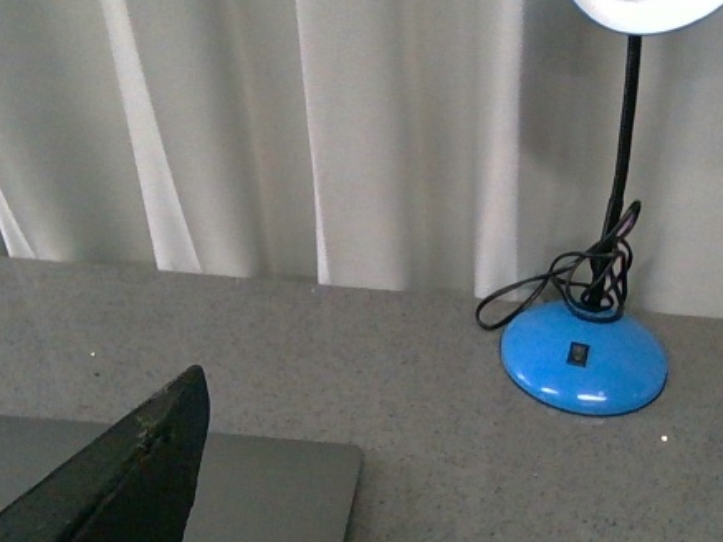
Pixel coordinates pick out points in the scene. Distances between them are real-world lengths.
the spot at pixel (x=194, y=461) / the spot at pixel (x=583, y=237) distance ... 0.57 meters.
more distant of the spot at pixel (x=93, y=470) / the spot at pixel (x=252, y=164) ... The spot at pixel (x=252, y=164).
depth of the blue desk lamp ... 0.52 meters.
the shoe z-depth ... No shoe in this image.
